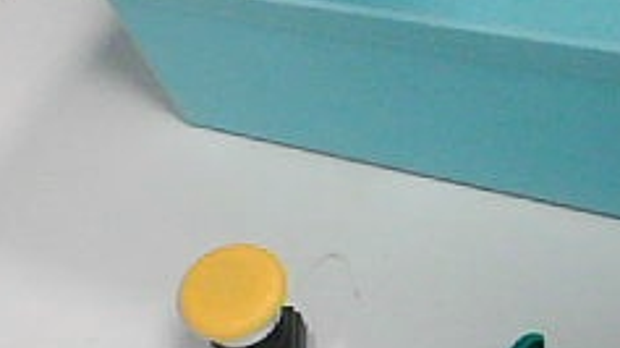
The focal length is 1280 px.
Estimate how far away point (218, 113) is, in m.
0.555
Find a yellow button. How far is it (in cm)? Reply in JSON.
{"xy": [234, 291], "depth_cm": 41.8}
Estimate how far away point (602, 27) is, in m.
0.531
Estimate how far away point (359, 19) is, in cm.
44.3
